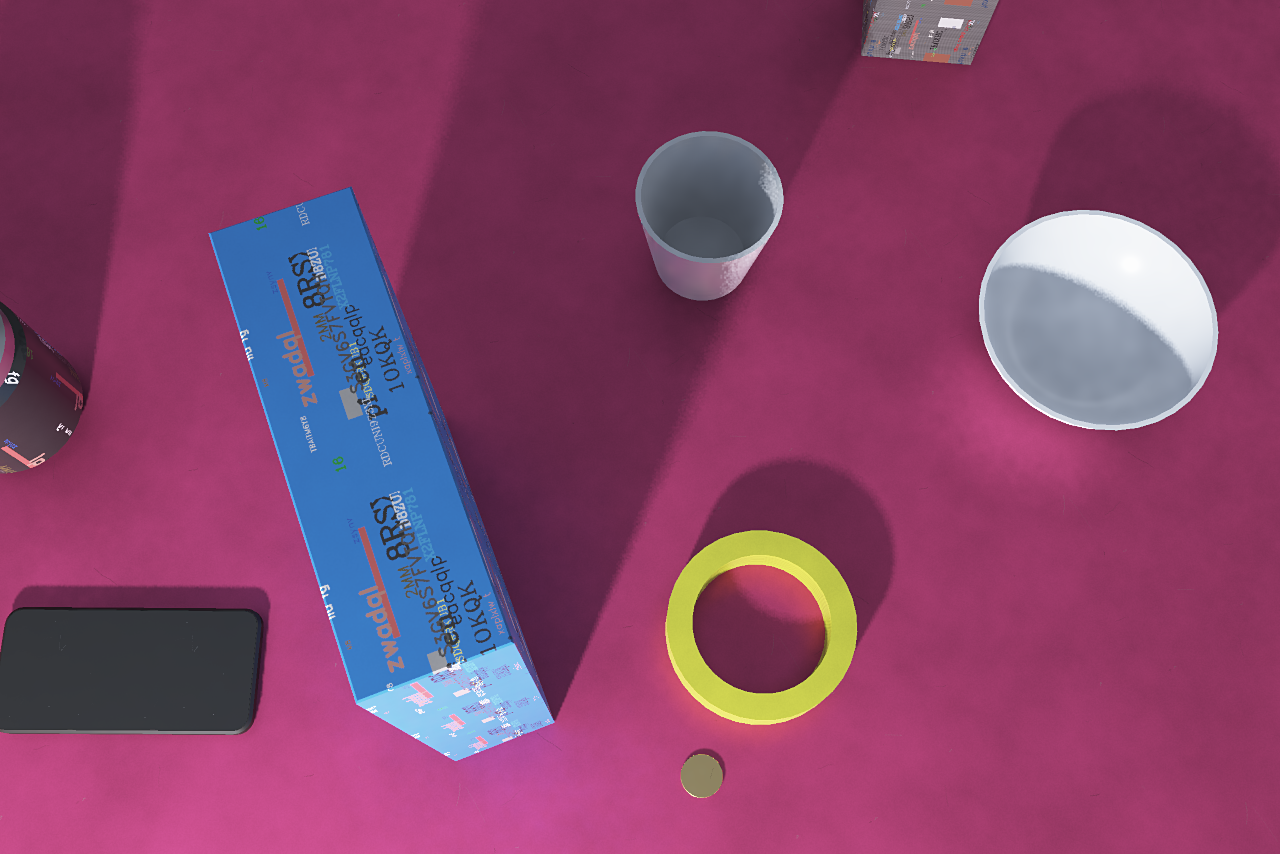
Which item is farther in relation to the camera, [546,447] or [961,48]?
[961,48]

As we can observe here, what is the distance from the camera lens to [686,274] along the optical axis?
74.2cm

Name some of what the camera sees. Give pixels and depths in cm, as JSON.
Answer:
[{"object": "bowl", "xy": [1098, 320], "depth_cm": 78.5}]

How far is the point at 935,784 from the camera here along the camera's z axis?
0.702 meters

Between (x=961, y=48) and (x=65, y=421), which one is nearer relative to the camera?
(x=65, y=421)

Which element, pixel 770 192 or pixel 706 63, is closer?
pixel 770 192

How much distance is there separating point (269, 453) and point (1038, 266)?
0.472 m

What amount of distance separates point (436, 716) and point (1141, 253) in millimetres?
504

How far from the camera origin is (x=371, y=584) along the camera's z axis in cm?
45.4

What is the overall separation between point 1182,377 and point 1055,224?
4.54 inches

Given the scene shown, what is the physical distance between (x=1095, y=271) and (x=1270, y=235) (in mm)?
122

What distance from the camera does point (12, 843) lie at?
0.687 meters

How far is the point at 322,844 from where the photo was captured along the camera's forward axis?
688 millimetres

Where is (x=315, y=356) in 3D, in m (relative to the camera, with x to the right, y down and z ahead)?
(-0.120, -0.026, 0.480)

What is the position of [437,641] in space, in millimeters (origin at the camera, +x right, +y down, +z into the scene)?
(-70, 74, 448)

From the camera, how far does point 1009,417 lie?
769 mm

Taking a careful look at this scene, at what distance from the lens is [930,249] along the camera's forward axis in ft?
2.636

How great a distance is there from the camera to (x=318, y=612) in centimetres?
72.8
